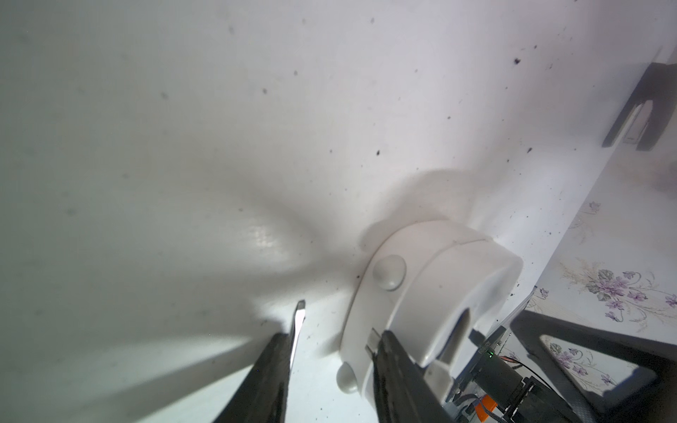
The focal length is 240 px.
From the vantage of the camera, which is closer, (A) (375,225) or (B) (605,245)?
(A) (375,225)

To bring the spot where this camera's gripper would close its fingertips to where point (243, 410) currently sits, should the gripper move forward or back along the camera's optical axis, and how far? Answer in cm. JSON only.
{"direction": "back", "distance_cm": 3.5}

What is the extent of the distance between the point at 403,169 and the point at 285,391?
0.300 feet

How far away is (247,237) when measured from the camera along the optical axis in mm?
68

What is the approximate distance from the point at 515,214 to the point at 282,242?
0.228 m

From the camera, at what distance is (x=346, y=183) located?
0.080 meters

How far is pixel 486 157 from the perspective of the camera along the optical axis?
0.430 feet

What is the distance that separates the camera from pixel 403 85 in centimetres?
7.6

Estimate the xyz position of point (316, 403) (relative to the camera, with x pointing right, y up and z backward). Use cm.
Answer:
(-1.0, -10.6, -13.8)

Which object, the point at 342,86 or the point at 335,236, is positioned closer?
the point at 342,86

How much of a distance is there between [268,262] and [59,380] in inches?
2.06

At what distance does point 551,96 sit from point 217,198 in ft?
0.670

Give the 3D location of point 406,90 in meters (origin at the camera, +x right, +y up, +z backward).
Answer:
(0.023, 0.036, -0.077)

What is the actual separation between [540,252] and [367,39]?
0.512 m

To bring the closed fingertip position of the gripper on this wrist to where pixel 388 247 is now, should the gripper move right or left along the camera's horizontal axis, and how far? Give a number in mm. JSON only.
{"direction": "right", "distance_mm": 24}

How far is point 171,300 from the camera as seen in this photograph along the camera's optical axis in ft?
0.206

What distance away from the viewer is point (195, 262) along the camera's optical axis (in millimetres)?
62

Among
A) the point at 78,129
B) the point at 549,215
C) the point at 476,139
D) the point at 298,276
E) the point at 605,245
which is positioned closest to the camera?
the point at 78,129

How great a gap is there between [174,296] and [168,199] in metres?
0.026

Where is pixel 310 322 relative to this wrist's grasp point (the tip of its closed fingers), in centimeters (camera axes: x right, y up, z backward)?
(-1.1, 0.5, -0.7)

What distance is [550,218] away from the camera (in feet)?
1.122

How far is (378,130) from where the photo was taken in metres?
0.077

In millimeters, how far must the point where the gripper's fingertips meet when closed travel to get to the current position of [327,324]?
16

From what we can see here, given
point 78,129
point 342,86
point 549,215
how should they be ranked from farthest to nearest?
point 549,215, point 342,86, point 78,129

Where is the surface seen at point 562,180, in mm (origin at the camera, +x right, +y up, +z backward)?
(273, 32, -283)

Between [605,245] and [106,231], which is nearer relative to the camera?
[106,231]

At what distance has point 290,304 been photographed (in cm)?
9.0
